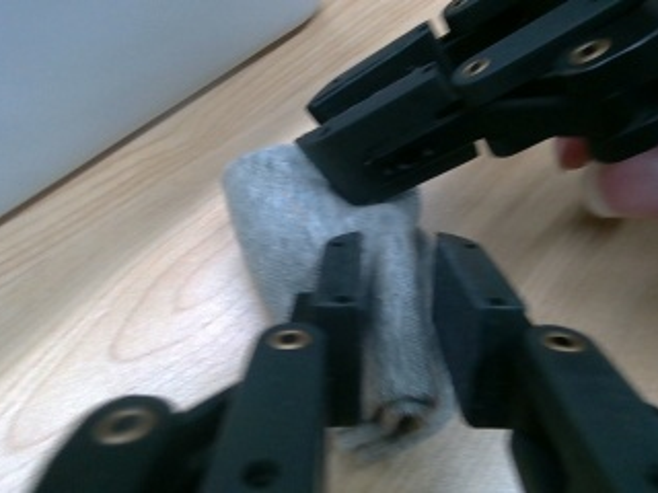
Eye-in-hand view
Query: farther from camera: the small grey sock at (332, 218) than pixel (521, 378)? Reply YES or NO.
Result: YES
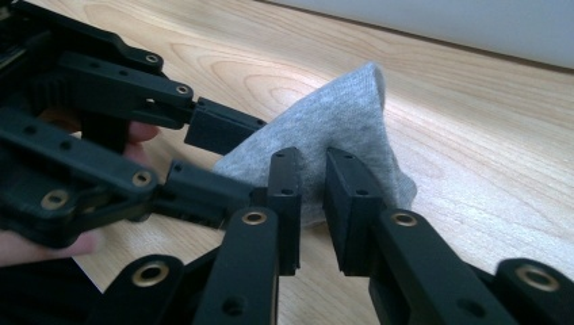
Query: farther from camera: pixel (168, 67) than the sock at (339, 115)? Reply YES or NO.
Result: YES
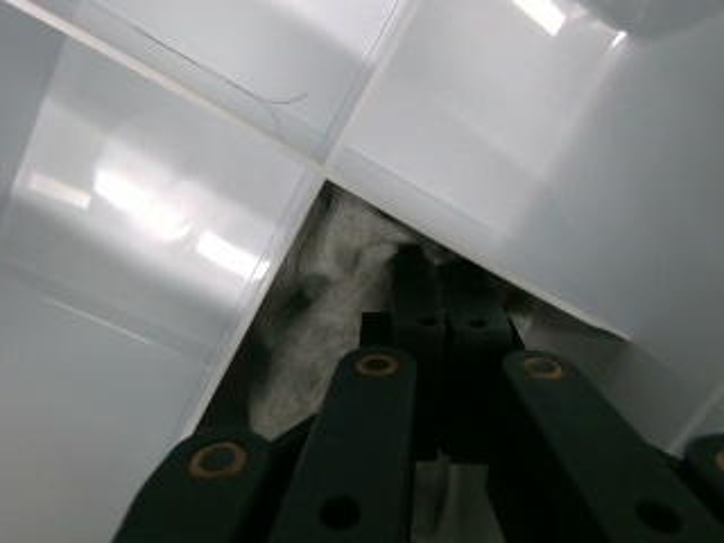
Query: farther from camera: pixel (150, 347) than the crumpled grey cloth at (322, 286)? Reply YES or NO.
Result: YES
